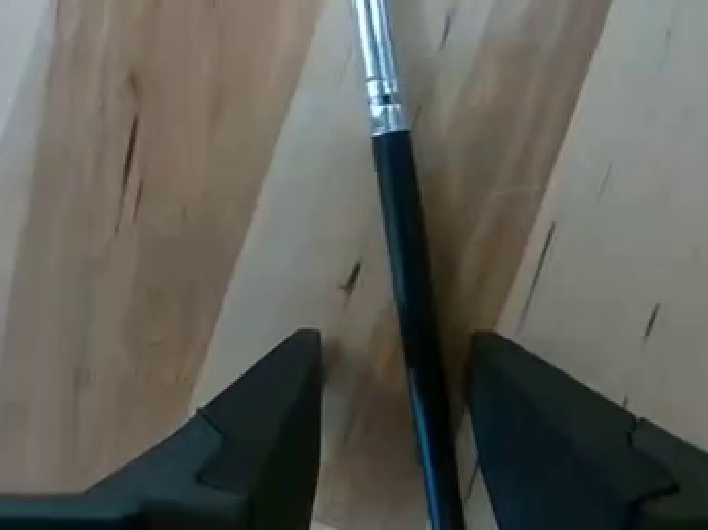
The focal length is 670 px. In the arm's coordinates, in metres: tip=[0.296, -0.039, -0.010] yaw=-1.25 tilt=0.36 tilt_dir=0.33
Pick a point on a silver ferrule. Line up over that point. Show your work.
Silver ferrule: at (371, 17)
Where the gripper would land: (410, 366)
Offset right in the image ≈ -0.006 m
Offset up in the image ≈ 0.052 m
Image right, in the arm's axes = (cos(yaw), sin(yaw)) = (cos(-1.25), sin(-1.25)) = (0.315, -0.949)
Image up, in the arm's axes = (-sin(yaw), cos(yaw)) = (0.949, 0.315)
Move = offset right × image right + offset up × image up = -0.006 × (0.315, -0.949) + 0.052 × (0.949, 0.315) = (0.047, 0.022) m
New position = tip + move = (0.296, -0.039) + (0.047, 0.022) = (0.343, -0.017) m
Distance to move = √(0.047² + 0.022²) = 0.052 m
Lined up to begin with (within 0.02 m)? 0.052 ≥ 0.02, so no
